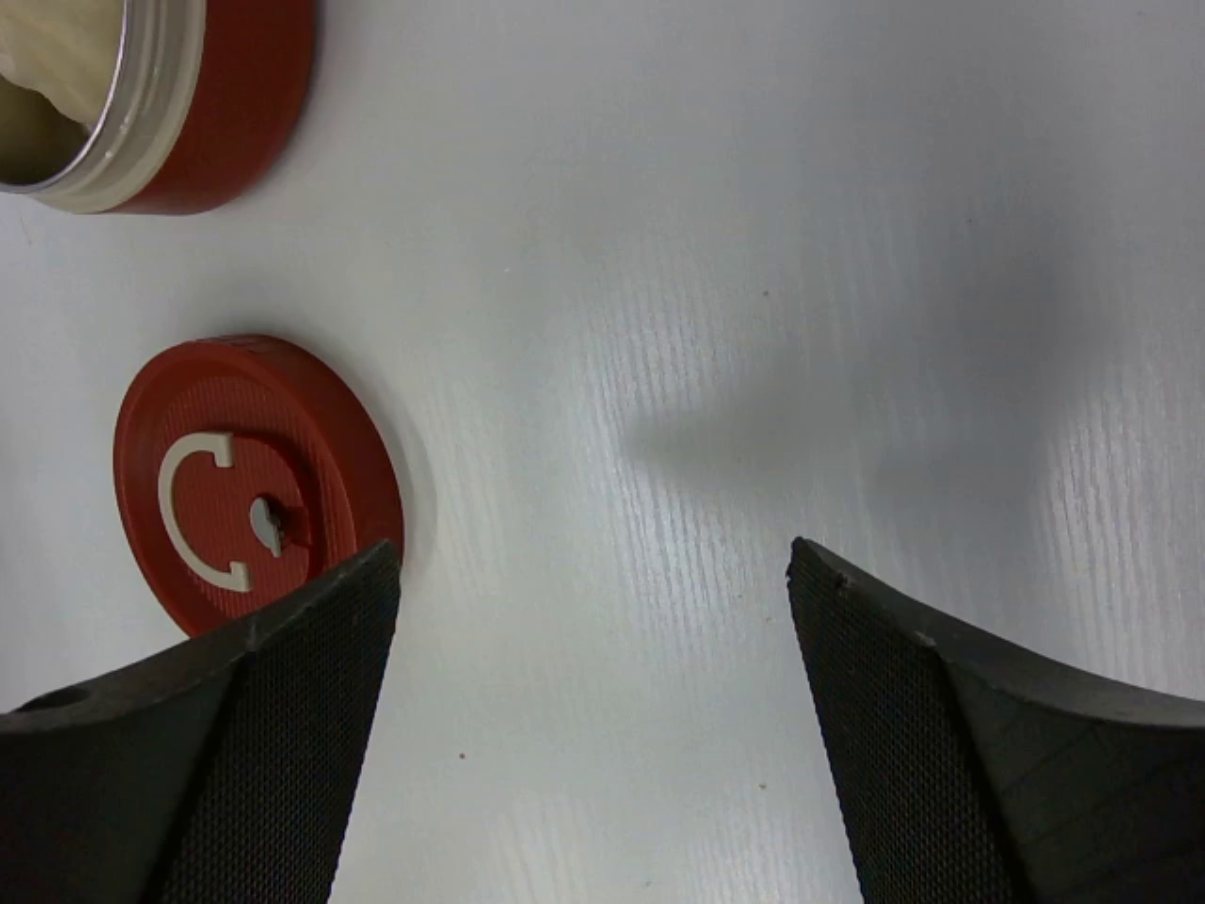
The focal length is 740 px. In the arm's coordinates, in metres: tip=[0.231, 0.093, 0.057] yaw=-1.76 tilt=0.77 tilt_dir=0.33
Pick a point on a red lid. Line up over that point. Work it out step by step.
Red lid: pixel (253, 471)
Spot straight below the gripper: (672, 497)
Gap right in the image ≈ -0.135 m
Gap up in the image ≈ -0.002 m
Image right, in the arm's axes = (cos(yaw), sin(yaw)) = (cos(-1.76), sin(-1.76)) = (-0.188, -0.982)
Image up, in the arm's axes = (-sin(yaw), cos(yaw)) = (0.982, -0.188)
Move = gap right × image right + gap up × image up = -0.135 × (-0.188, -0.982) + (-0.002) × (0.982, -0.188) = (0.023, 0.133) m
Goal = tip + move = (0.231, 0.093) + (0.023, 0.133) = (0.254, 0.226) m
Length of the move = √(0.023² + 0.133²) = 0.135 m
Already lined up (within 0.02 m)? 0.135 ≥ 0.02, so no
